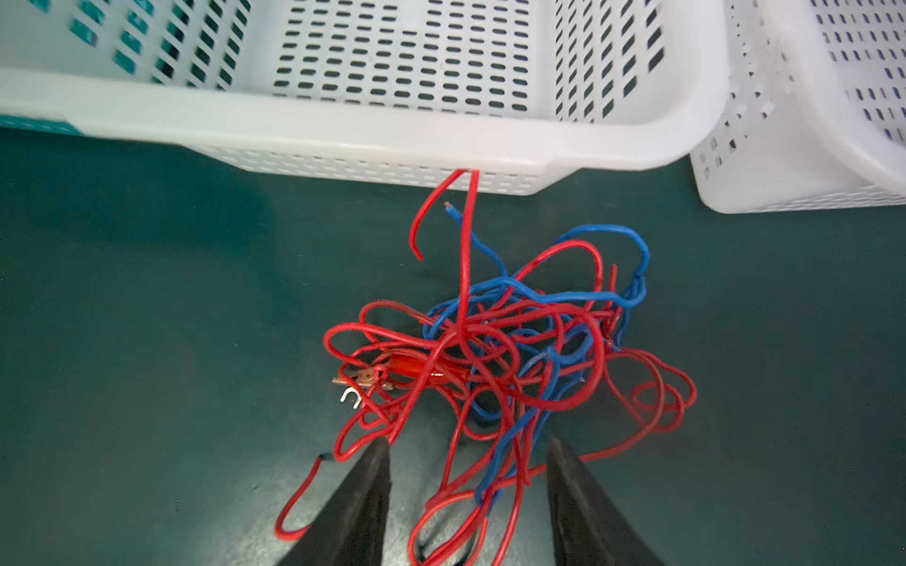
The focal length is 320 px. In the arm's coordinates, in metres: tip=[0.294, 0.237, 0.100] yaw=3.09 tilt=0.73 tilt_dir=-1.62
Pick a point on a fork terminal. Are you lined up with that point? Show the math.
Fork terminal: pixel (350, 390)
Spot straight below the gripper: (465, 415)
Gap right in the image ≈ -0.065 m
Gap up in the image ≈ 0.012 m
Image right, in the arm's axes = (cos(yaw), sin(yaw)) = (cos(3.09), sin(3.09)) = (-0.999, 0.052)
Image up, in the arm's axes = (-sin(yaw), cos(yaw)) = (-0.052, -0.999)
Move = gap right × image right + gap up × image up = -0.065 × (-0.999, 0.052) + 0.012 × (-0.052, -0.999) = (0.064, -0.015) m
New position = tip + move = (0.294, 0.237) + (0.064, -0.015) = (0.358, 0.222) m
Distance to move = √(0.064² + (-0.015)²) = 0.066 m
Lined up (within 0.02 m)? 0.066 ≥ 0.02, so no
